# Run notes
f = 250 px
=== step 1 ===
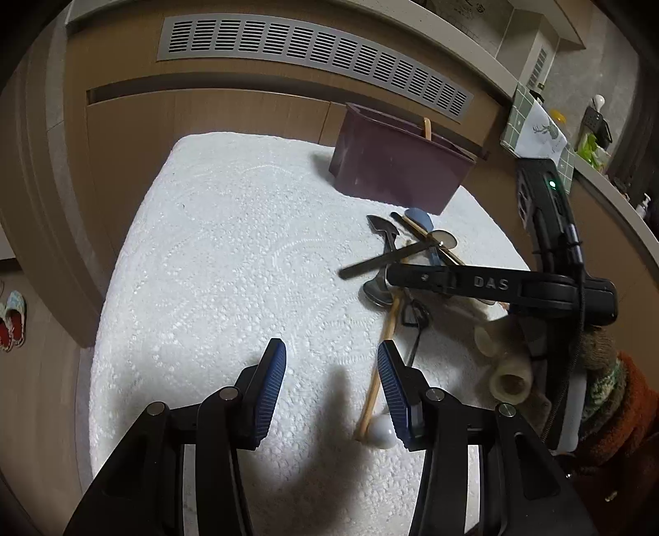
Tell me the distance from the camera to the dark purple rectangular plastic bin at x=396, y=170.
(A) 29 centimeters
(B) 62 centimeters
(A)
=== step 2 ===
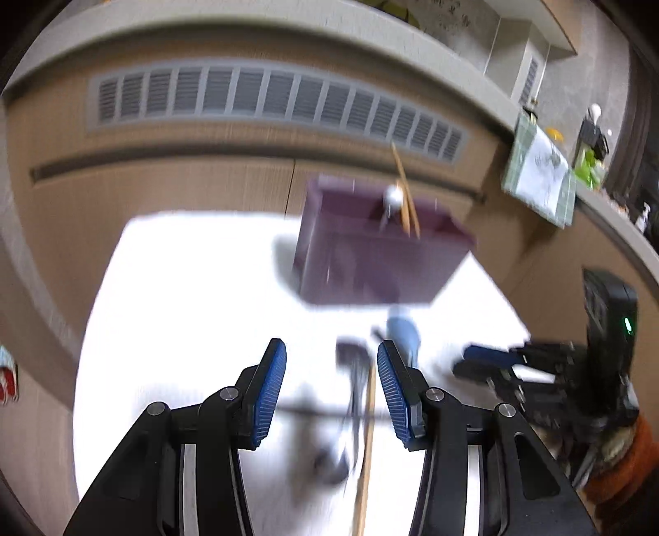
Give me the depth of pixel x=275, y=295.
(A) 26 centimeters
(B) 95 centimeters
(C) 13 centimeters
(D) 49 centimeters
(A)
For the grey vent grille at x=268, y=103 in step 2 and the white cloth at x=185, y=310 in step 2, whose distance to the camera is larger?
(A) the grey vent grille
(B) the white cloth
(A)
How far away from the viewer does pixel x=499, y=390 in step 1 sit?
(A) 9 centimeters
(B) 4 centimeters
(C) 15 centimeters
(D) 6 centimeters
(C)
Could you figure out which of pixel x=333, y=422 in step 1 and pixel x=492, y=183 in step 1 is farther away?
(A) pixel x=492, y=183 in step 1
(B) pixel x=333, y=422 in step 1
(A)
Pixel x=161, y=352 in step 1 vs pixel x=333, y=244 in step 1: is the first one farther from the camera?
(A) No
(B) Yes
(A)
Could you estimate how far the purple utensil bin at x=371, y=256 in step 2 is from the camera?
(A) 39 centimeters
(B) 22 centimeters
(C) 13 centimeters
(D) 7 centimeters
(B)
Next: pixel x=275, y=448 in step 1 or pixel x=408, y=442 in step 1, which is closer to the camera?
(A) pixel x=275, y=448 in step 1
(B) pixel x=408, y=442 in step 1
(B)
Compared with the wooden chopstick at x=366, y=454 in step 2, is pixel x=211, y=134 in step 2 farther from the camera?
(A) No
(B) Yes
(B)
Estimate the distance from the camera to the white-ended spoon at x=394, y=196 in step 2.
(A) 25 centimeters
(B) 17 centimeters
(A)
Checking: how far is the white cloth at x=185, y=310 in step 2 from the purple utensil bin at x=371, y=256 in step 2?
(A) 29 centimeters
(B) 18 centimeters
(B)
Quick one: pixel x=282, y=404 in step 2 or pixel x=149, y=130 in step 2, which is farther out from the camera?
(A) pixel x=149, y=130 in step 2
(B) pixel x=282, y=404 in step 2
(A)
